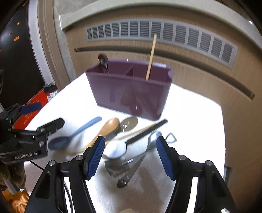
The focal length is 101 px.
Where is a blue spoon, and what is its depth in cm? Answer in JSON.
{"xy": [86, 125], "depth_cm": 23.1}
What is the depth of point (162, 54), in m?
0.28
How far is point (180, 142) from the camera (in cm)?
19.0
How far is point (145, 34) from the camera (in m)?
0.24
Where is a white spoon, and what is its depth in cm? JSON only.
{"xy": [117, 149], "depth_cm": 19.1}
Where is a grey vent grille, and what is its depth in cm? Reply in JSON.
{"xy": [163, 34], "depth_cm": 21.8}
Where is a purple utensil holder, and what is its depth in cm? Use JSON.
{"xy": [131, 91], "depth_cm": 19.3}
